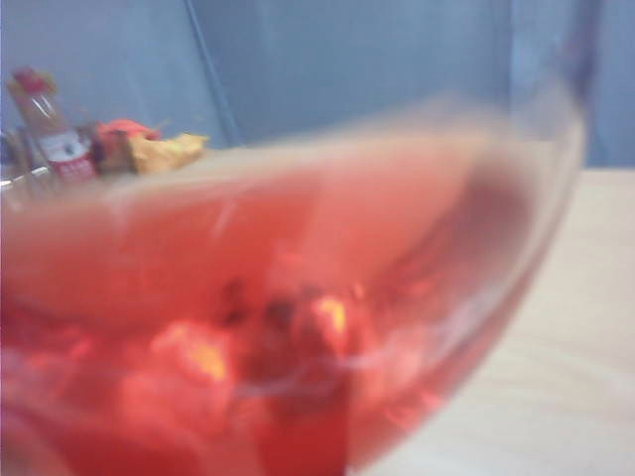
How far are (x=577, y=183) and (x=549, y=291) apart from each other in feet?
0.798

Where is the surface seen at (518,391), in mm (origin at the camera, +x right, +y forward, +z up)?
(129, 300, -102)

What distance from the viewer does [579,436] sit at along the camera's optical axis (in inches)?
10.25

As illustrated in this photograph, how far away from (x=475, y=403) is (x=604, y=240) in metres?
0.247

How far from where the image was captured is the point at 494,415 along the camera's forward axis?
28.6 centimetres

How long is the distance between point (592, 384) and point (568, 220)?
243 millimetres

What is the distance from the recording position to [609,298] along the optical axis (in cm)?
36.1

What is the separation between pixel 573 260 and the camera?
42.0cm

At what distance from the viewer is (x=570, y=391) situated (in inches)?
11.45

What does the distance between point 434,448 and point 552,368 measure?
10.4cm

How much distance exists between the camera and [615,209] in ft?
1.603

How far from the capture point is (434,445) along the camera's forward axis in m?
0.276

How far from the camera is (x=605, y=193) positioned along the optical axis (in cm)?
52.7

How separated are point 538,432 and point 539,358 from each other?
0.066 metres

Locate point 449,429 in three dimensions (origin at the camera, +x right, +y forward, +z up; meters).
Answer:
(0.079, 0.284, -0.121)

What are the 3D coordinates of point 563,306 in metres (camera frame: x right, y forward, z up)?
(0.193, 0.366, -0.057)

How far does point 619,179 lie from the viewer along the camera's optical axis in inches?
21.73
